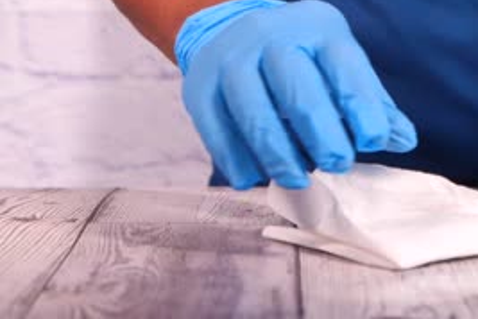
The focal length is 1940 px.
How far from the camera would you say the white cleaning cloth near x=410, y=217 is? I'd say 4.4 feet.
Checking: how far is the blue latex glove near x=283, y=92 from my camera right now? Looks like 4.1 feet.
